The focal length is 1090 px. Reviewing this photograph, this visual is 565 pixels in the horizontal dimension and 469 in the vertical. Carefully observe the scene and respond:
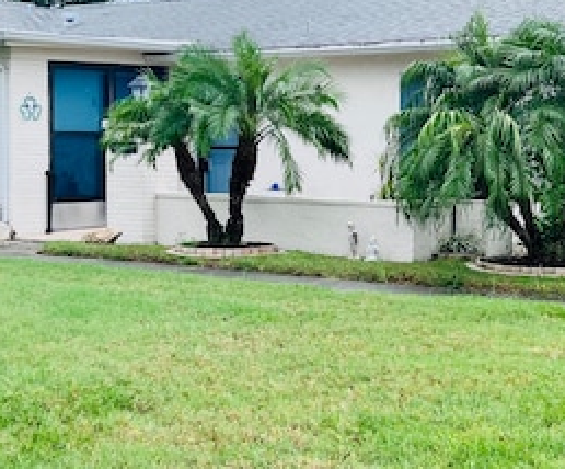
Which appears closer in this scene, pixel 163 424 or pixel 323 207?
pixel 163 424

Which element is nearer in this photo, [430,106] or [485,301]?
[485,301]

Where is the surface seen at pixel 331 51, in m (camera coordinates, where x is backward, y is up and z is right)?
(-14.95, 2.51, 0.68)

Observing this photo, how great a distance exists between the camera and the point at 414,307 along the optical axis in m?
8.63

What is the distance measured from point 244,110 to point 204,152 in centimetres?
65

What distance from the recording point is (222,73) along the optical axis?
41.0 feet

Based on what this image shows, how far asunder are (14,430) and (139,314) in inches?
122

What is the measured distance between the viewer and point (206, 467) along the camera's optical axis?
476cm

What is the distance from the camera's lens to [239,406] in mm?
5719

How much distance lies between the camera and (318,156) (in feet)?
48.7

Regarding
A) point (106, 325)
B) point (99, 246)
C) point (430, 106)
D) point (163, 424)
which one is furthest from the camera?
point (99, 246)

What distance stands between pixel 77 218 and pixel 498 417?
1220cm

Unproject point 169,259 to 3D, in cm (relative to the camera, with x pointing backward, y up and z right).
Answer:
(-1262, -28, -127)

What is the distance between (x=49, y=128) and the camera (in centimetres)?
1627

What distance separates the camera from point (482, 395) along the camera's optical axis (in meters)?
5.77

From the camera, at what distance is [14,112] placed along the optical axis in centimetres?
1587

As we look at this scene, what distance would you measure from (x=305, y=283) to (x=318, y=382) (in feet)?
14.8

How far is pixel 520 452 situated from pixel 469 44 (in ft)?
23.7

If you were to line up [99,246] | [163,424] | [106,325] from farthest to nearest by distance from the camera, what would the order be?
[99,246] → [106,325] → [163,424]

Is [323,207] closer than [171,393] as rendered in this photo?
No

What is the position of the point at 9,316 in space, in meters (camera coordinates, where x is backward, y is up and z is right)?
(-8.39, -0.61, -2.02)

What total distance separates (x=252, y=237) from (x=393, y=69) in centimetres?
310

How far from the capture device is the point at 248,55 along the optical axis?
12.6m
